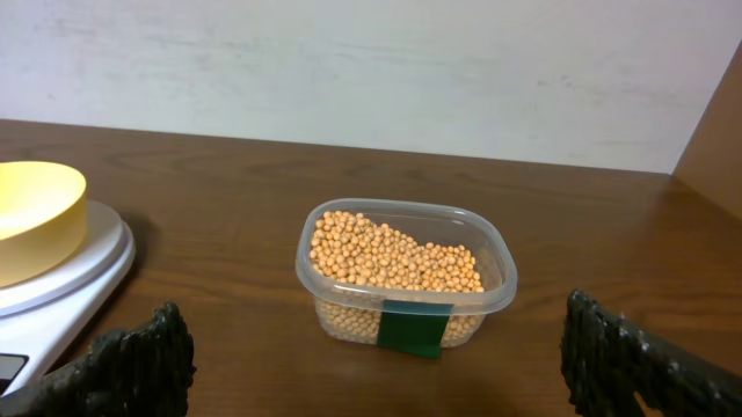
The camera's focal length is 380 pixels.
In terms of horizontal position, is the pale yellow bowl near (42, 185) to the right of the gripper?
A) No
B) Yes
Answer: A) No
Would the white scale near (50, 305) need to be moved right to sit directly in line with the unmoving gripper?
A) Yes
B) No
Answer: A) Yes
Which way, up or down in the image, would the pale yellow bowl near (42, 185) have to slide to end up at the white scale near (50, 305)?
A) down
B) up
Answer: A) down
